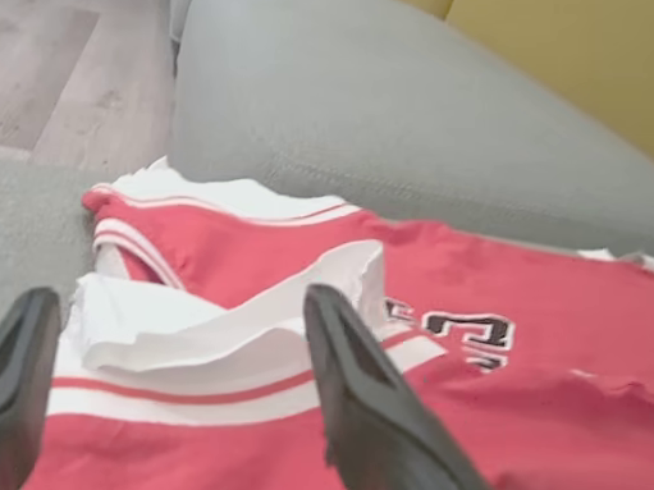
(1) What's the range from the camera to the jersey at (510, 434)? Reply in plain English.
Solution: It's roughly 234 mm from the lens.
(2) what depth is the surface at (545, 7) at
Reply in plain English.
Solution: It's about 1245 mm away.
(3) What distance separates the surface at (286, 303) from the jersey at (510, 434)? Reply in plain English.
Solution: 93 mm
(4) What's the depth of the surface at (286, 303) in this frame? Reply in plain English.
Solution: About 205 mm.
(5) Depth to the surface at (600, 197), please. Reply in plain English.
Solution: It's roughly 672 mm from the lens.
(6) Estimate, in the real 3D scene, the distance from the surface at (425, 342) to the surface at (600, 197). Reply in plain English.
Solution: About 488 mm, straight-line.
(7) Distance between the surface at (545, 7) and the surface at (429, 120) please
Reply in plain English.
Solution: Just about 704 mm.
